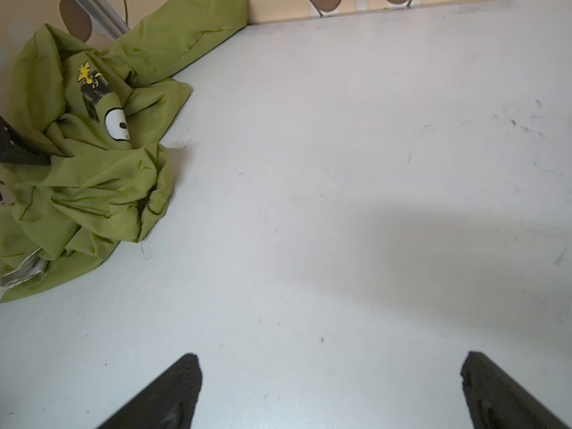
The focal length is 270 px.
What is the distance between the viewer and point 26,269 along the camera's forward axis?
43.9cm

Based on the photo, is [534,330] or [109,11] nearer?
[534,330]

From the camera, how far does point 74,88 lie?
0.474 m

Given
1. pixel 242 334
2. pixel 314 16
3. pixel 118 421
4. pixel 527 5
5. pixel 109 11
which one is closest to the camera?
pixel 118 421

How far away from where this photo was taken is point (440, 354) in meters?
0.215

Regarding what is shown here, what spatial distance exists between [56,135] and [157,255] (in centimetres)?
22.8

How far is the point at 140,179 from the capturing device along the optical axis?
391 mm

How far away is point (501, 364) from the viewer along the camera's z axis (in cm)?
19.4

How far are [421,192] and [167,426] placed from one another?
28.0cm

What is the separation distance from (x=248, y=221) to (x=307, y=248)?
0.091 m

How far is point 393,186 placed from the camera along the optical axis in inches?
11.61

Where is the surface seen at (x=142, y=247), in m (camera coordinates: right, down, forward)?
(-0.192, 0.043, 0.408)

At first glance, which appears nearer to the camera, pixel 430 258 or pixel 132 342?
pixel 430 258

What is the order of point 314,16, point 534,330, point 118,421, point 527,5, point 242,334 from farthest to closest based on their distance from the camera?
point 314,16 → point 527,5 → point 242,334 → point 534,330 → point 118,421

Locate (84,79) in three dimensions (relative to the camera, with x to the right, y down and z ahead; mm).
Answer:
(-300, -194, 472)

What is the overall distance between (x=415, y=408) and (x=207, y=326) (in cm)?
22.6

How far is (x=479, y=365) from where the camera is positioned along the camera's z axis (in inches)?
2.80

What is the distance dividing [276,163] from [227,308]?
184 millimetres

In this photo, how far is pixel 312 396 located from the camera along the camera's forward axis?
0.246 meters

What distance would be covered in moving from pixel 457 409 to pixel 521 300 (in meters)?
0.105

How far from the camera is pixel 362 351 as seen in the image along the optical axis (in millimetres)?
242

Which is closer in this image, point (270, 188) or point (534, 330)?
point (534, 330)

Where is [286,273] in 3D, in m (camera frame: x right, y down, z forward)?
(0.003, 0.062, 0.305)
